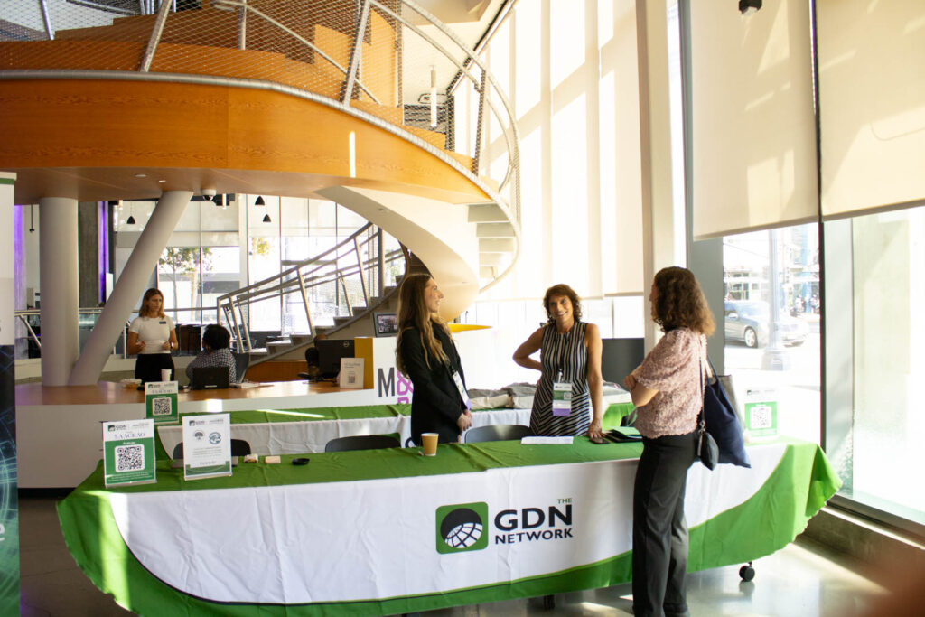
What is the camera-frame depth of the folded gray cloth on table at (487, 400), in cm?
474.6
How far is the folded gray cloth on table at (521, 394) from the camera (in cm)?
482.4
